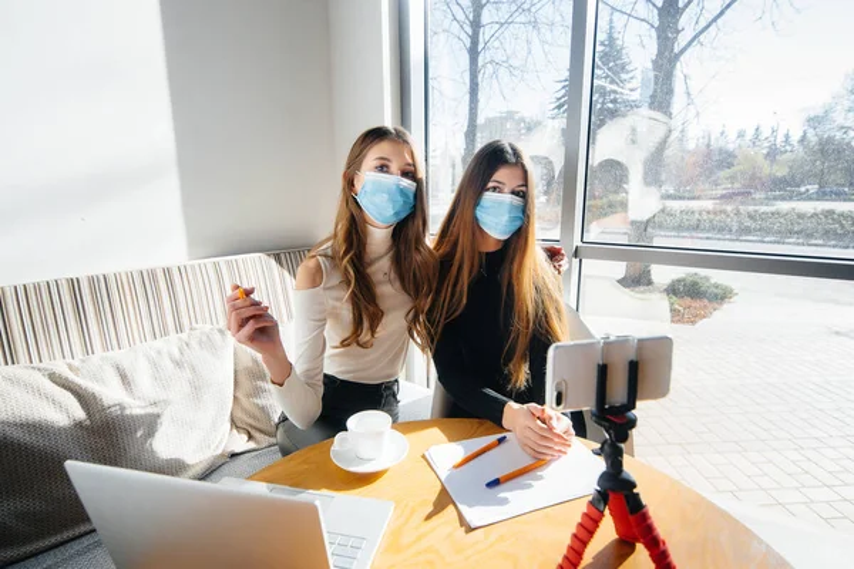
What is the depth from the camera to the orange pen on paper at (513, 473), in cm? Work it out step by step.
Edges: (485, 486), (547, 460)
Real size across the line of sight ≈ 12.0 cm
Apparent size = √((547 - 485)² + (486 - 460)²) = 67 px
Focal length ≈ 440 px
Distance from the camera = focal length × real size / apparent size = 440 × 12.0 / 67 = 78.8 cm
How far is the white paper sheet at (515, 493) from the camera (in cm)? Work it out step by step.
Edges: (445, 489), (602, 459)
Real size across the line of sight ≈ 28.5 cm
Apparent size = √((602 - 445)² + (489 - 459)²) = 160 px
Distance from the camera = focal length × real size / apparent size = 440 × 28.5 / 160 = 78.4 cm
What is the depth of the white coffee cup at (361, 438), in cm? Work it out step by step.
Edges: (385, 412), (356, 456)
Real size across the line of sight ≈ 10.2 cm
Apparent size = √((385 - 356)² + (456 - 412)²) = 53 px
Distance from the camera = focal length × real size / apparent size = 440 × 10.2 / 53 = 84.7 cm
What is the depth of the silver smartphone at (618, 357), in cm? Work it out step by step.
Edges: (544, 379), (672, 364)
Real size across the line of sight ≈ 15.6 cm
Apparent size = √((672 - 544)² + (379 - 364)²) = 129 px
Distance from the camera = focal length × real size / apparent size = 440 × 15.6 / 129 = 53.2 cm
